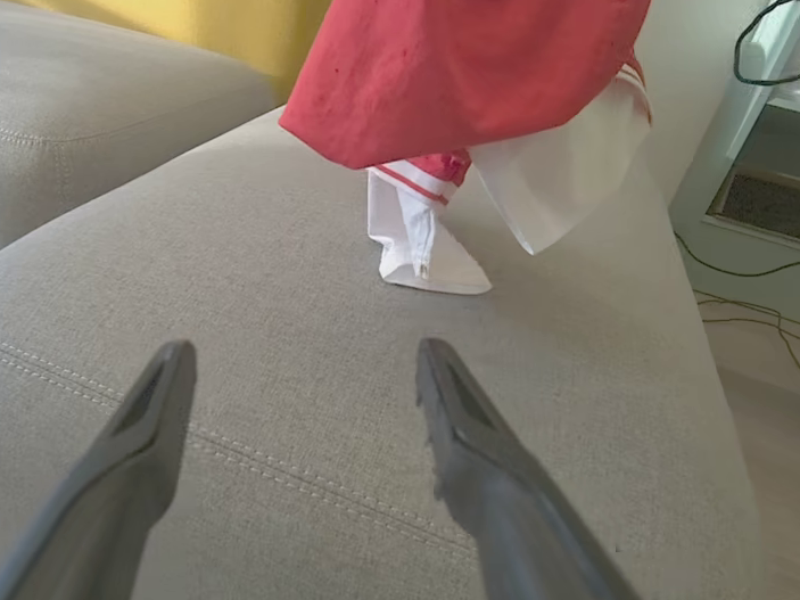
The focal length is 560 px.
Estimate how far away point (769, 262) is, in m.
1.235
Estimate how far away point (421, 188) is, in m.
0.326
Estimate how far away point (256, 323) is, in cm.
33.6
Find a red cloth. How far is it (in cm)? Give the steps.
Pixel: (484, 19)
Opposite edges: (319, 32), (637, 32)
Size in the image = 637 - 319 = 318 px
Real size ≈ 13.8 cm
Distance = focal length × real size / size in the image = 560 × 13.8 / 318 = 24.3 cm
